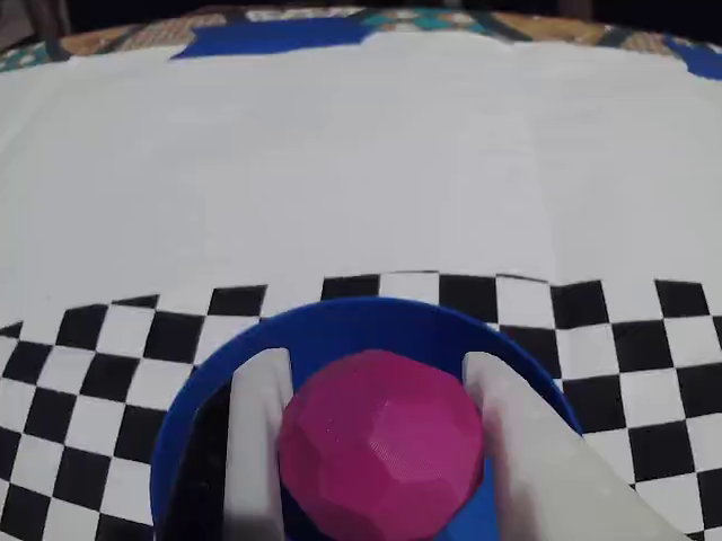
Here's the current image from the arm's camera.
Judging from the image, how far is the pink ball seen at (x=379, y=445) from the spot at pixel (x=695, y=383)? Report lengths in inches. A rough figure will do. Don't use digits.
Five inches.
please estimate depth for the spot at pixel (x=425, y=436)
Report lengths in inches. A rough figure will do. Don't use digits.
Three inches.
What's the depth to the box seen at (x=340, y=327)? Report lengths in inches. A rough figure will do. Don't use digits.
Seven inches.
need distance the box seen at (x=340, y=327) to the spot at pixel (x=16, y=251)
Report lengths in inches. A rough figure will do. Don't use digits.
Seven inches.
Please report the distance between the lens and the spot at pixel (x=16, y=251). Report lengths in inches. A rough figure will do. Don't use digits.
Nine inches.
